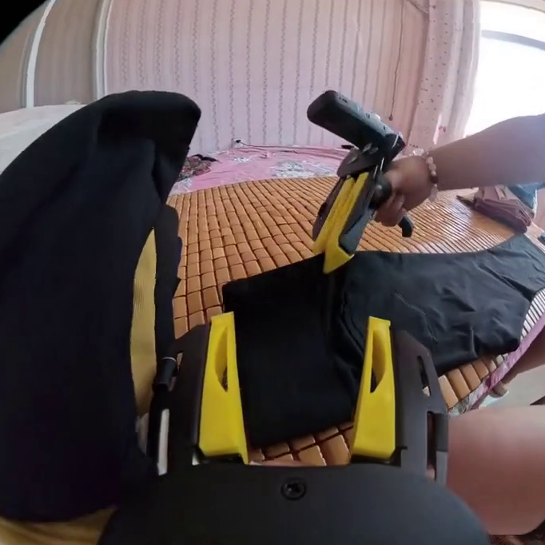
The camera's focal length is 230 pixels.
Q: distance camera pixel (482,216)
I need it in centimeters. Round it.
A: 67
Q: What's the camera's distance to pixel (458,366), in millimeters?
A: 219
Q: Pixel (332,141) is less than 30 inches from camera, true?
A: no
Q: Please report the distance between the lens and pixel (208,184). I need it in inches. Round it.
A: 36
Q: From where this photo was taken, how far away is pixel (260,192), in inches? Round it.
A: 30
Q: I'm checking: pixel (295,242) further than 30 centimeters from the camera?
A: yes
